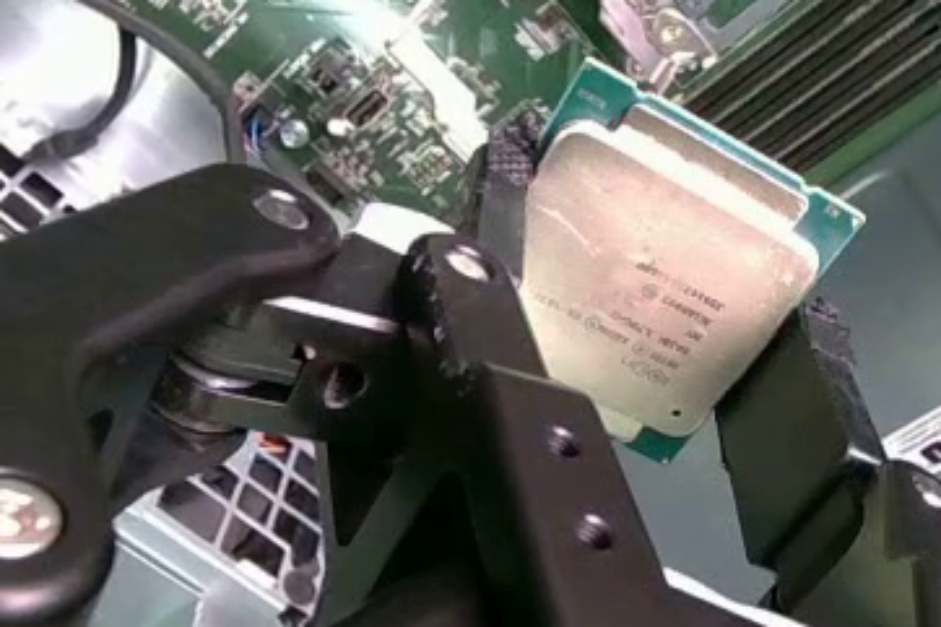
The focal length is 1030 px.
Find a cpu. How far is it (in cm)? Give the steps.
Pixel: (664, 295)
Edge pixels: (525, 202), (767, 340)
Apparent span = √((767 − 525)² + (340 − 202)²) = 279 px
True span ≈ 4.1 cm
Depth = focal length × true span / apparent span = 1030 × 4.1 / 279 = 15.1 cm
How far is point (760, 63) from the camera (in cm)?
27.6
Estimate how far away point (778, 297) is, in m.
0.147
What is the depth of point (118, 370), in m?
0.083
